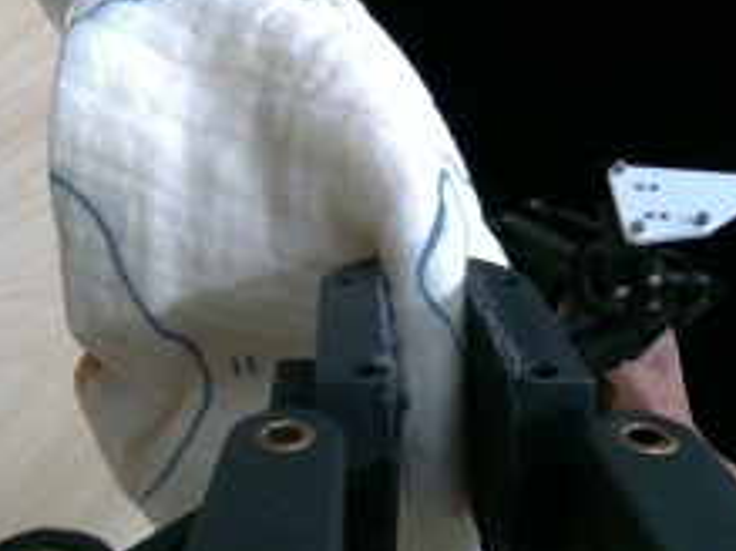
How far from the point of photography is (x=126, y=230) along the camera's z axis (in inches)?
4.43

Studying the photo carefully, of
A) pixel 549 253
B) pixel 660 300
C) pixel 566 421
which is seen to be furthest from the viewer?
pixel 549 253

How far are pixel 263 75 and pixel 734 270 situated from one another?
1.35 m

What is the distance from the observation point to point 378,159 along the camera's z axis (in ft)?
0.33

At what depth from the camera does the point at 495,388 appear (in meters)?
0.08

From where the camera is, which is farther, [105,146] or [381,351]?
[105,146]

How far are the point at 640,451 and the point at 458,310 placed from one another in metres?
0.03

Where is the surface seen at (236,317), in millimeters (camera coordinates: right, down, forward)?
(-21, 7, 118)

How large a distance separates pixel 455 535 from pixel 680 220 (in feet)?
1.01

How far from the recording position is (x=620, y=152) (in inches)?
48.02

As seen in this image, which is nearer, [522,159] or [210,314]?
[210,314]

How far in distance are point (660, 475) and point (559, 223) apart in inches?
15.05

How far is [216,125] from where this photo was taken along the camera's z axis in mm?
117

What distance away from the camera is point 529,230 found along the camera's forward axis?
1.405ft

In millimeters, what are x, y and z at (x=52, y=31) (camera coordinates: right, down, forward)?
(-159, -123, 363)

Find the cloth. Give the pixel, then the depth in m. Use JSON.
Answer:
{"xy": [220, 209], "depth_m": 0.115}

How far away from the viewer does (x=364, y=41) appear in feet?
0.38

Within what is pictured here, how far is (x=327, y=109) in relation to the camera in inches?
4.20
